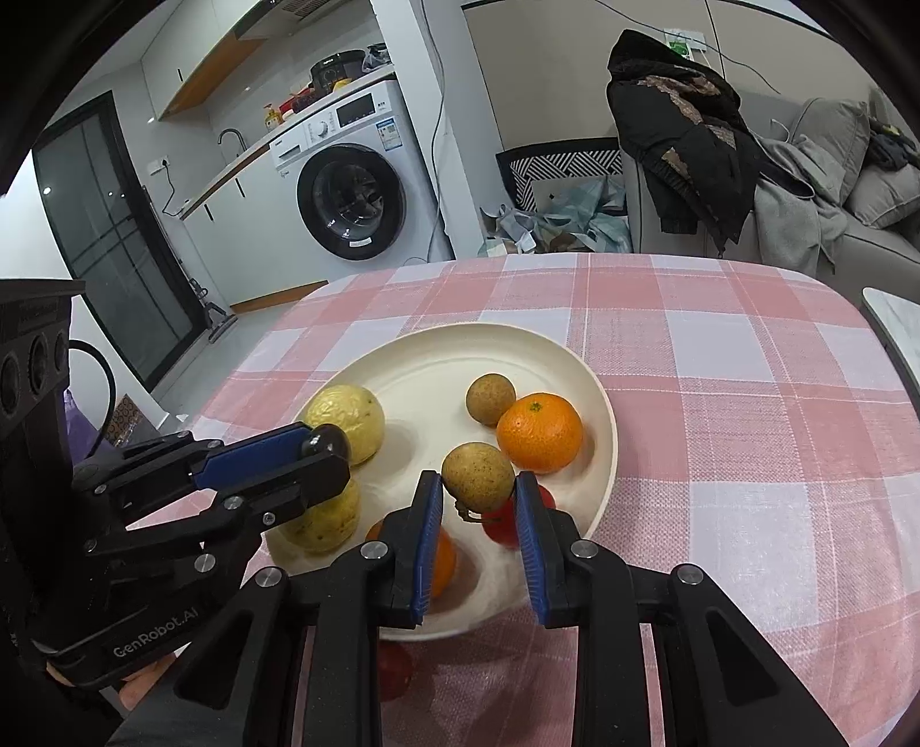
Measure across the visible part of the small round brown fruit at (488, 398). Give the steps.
Physical size ≈ 2.8 cm
Opposite edges: (473, 417), (506, 377)
Size in the image = √((506 - 473)² + (417 - 377)²) = 52 px
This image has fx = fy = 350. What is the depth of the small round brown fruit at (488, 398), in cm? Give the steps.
Depth = focal length × physical size / size in the image = 350 × 2.8 / 52 = 18.8 cm
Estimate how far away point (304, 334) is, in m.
0.362
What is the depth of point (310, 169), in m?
0.975
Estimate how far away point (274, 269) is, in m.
1.556
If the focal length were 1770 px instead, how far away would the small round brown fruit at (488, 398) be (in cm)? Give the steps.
Depth = focal length × physical size / size in the image = 1770 × 2.8 / 52 = 95.3 cm
